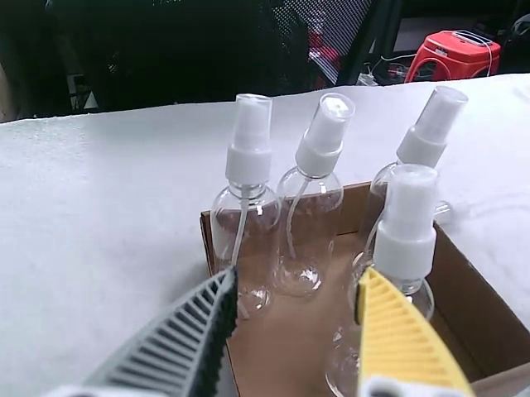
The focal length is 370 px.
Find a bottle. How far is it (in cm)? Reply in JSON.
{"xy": [310, 190], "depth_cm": 22.0}
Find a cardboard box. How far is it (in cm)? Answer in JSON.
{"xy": [278, 349], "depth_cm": 25.2}
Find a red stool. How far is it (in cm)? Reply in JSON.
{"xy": [460, 54], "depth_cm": 149.7}
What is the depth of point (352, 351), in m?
0.252
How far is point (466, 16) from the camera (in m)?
2.098
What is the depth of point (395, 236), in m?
0.143
